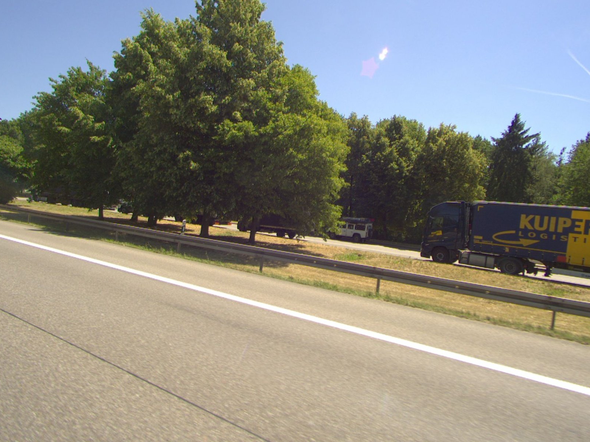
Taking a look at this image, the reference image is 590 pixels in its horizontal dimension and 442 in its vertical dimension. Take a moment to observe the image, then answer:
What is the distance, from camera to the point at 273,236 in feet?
100

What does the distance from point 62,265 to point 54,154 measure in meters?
21.6

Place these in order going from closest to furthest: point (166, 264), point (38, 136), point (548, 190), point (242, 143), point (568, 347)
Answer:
point (568, 347) → point (166, 264) → point (242, 143) → point (38, 136) → point (548, 190)

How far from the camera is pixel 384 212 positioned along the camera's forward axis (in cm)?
3971

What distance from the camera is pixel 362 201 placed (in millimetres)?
40137

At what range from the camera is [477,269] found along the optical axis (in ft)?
65.4

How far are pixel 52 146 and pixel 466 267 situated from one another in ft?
93.9

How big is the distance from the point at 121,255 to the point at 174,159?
8551 millimetres

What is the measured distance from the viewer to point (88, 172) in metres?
23.6

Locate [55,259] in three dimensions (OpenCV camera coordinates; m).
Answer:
(-6.15, 0.96, 9.27)

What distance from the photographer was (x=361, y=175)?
135 ft

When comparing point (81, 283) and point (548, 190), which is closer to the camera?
point (81, 283)

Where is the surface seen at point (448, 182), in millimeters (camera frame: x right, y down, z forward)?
(14904, -3629, 35499)

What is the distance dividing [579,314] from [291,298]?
6.14 metres

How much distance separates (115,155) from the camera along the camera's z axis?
868 inches

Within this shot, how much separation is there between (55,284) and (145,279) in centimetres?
191

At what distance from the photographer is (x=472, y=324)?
7.80 meters

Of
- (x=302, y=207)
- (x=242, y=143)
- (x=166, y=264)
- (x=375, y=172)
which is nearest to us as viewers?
(x=166, y=264)

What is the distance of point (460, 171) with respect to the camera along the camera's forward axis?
3582cm

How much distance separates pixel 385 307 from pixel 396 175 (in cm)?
3167

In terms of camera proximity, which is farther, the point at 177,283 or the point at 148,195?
the point at 148,195

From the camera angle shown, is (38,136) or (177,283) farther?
(38,136)

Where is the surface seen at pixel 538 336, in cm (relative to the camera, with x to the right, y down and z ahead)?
(499, 229, 744)
